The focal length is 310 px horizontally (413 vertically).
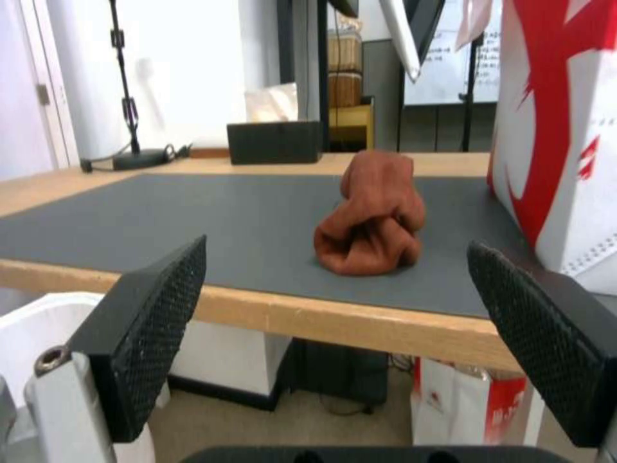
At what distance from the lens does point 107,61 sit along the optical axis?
100.5cm

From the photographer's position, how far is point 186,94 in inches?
38.07

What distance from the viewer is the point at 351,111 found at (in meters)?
2.367

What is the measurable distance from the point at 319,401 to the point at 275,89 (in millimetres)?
881

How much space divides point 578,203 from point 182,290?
0.272m

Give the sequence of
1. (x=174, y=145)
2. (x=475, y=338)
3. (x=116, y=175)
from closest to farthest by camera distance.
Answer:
(x=475, y=338), (x=116, y=175), (x=174, y=145)

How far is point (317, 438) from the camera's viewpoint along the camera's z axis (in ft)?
3.544

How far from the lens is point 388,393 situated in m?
1.189

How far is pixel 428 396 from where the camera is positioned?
949mm

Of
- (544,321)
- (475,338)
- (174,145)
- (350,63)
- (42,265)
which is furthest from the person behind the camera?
(350,63)

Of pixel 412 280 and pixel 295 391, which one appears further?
pixel 295 391

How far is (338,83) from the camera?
2.307m

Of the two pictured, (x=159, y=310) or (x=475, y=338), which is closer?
(x=159, y=310)

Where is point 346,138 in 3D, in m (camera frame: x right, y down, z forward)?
(0.314, -0.585, 2.591)

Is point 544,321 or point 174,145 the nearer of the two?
point 544,321

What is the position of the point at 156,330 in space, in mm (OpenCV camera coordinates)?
(-41, 20, 85)

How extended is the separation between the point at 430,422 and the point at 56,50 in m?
1.518

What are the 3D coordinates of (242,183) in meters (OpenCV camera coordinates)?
(-0.132, -0.074, 0.626)

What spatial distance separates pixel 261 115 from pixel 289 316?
605 millimetres

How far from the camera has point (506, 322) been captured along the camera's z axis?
0.100 meters

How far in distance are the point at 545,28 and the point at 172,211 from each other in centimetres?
48.0

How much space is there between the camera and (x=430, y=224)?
38.1 cm

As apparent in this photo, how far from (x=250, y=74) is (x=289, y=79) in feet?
0.469
